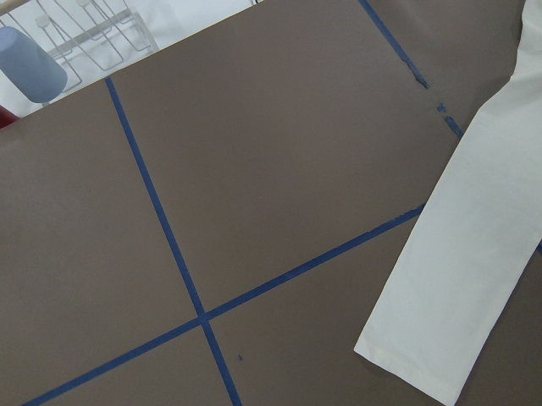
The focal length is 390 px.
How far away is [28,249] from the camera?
54.6 centimetres

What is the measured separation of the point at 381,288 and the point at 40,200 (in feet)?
1.594

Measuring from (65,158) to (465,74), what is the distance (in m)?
0.582

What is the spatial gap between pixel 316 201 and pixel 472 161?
0.677ft

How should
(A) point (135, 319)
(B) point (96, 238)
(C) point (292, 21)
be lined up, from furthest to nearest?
1. (C) point (292, 21)
2. (B) point (96, 238)
3. (A) point (135, 319)

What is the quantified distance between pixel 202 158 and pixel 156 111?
0.109m

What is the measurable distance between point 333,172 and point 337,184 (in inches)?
0.69

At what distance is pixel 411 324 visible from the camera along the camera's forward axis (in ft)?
1.511

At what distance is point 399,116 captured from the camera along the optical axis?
53.6cm

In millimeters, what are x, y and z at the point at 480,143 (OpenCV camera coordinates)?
(272, -81, 511)

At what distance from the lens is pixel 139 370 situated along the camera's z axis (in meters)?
0.483

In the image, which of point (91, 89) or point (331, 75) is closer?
point (331, 75)

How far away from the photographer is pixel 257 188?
0.531 m

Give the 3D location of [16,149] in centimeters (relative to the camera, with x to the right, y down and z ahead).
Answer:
(-38.6, -8.5, 59.4)

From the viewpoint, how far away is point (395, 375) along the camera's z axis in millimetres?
448

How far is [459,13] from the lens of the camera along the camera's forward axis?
0.569 metres

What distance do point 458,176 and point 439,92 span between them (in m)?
0.123

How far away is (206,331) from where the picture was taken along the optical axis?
486 mm

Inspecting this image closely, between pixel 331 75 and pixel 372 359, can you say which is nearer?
pixel 372 359

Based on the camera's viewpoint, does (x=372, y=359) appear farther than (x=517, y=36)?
No

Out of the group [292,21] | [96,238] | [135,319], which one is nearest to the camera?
[135,319]

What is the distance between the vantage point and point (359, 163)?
0.524 m

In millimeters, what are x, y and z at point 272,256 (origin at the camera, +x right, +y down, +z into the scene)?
(1, 66, 503)
